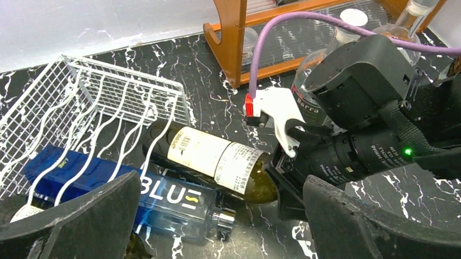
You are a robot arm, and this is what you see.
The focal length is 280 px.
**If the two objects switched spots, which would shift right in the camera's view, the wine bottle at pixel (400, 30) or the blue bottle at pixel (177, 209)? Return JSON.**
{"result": "the blue bottle"}

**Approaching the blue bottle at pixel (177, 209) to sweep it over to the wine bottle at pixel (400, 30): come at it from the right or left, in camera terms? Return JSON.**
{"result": "left"}

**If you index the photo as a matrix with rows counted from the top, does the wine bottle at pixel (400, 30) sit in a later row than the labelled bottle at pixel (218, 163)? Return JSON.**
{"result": "no"}

